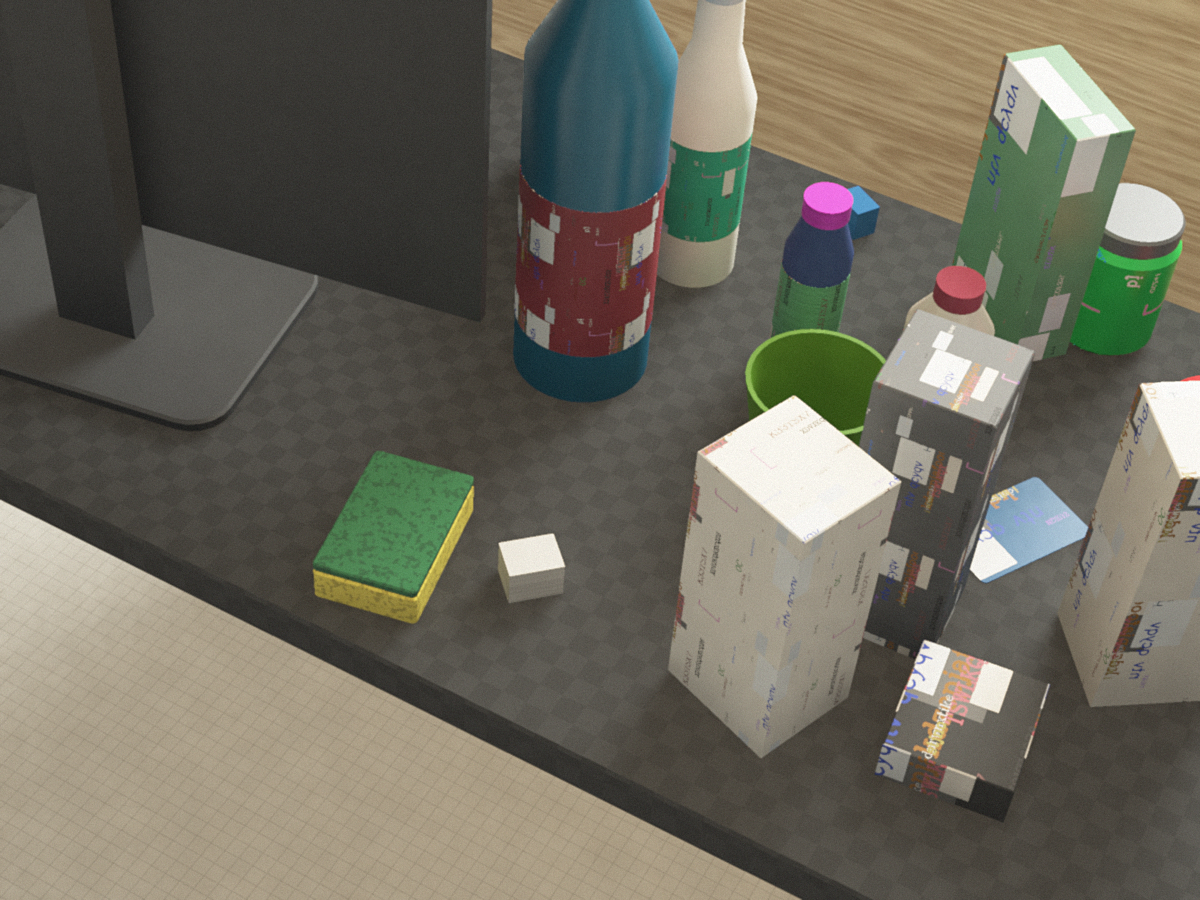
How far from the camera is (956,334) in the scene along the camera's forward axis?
1.023 m

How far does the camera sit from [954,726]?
104.9cm

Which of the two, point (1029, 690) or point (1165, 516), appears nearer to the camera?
point (1165, 516)

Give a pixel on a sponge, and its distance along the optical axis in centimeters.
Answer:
(394, 536), 112.0 centimeters

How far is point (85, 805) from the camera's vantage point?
6.473ft

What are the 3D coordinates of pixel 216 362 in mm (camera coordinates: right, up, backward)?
(-243, 56, -1239)

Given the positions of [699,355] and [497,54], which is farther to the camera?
[497,54]

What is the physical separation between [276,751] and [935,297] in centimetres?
108.9

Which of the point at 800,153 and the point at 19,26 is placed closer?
the point at 19,26

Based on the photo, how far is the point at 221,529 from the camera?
3.788 ft

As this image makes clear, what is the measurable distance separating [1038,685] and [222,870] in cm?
109.3

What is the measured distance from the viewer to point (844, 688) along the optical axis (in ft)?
3.553

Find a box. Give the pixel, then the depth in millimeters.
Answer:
(779,572), 964 millimeters

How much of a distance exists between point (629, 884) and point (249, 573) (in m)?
0.921

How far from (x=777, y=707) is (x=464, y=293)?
313 mm

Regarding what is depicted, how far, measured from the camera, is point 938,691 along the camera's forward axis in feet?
3.495

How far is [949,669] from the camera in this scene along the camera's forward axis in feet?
3.531

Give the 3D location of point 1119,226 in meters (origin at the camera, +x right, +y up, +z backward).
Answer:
(0.331, 0.143, -1.245)

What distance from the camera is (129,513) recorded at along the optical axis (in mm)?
1159
